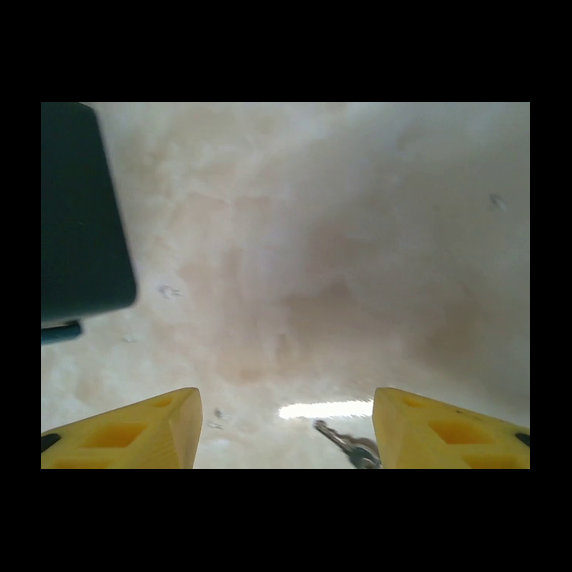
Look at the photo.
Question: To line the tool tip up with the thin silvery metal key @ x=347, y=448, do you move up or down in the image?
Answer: down

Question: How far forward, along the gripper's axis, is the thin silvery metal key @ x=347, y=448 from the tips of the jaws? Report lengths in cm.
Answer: 1.5 cm

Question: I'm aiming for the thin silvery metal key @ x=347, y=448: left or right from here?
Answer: right

